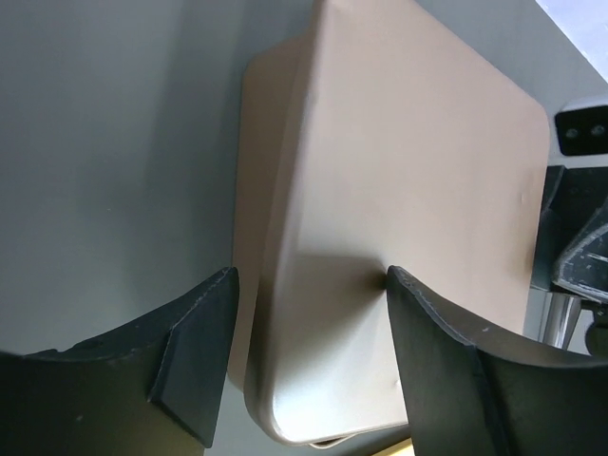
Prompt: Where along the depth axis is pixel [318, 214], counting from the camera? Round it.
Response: Roughly 13 centimeters

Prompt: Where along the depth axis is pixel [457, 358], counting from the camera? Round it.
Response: Roughly 7 centimeters

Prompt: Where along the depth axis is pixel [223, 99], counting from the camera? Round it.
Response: Roughly 17 centimeters

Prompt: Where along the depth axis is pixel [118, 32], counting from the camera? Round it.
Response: Roughly 14 centimeters

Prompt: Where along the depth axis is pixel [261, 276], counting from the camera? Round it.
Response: Roughly 14 centimeters

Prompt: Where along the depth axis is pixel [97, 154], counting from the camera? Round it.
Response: Roughly 14 centimeters

